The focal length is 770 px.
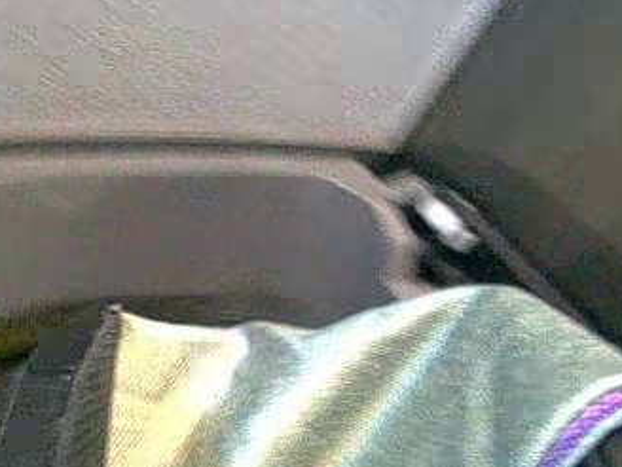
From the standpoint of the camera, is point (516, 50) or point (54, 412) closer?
point (54, 412)

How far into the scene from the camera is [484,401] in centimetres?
8.8

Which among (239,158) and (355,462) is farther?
(239,158)

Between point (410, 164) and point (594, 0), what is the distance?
0.101 meters

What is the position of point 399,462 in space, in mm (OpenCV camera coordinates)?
(10, 27, 91)

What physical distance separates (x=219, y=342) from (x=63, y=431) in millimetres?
43

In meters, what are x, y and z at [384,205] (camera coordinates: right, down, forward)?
(0.031, -0.012, 0.342)

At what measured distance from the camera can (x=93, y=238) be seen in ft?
0.998

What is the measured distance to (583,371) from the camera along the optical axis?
8.4cm

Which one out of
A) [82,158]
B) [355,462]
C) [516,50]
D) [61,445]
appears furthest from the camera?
[516,50]

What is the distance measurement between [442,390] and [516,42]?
28.3 cm

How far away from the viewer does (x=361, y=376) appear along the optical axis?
0.335 feet

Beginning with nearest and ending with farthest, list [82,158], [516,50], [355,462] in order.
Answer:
[355,462] → [82,158] → [516,50]

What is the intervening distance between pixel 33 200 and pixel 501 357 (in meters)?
0.233

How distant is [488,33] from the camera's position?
1.168ft

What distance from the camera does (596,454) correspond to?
0.079 metres

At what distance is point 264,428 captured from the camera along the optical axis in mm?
103

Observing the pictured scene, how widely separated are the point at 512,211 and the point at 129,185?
0.546ft

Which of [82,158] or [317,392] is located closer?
[317,392]

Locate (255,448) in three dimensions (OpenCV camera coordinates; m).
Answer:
(-0.008, 0.028, 0.101)

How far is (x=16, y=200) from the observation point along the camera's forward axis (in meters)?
0.280

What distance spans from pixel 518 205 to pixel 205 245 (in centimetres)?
13.7

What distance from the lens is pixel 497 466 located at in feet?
0.268
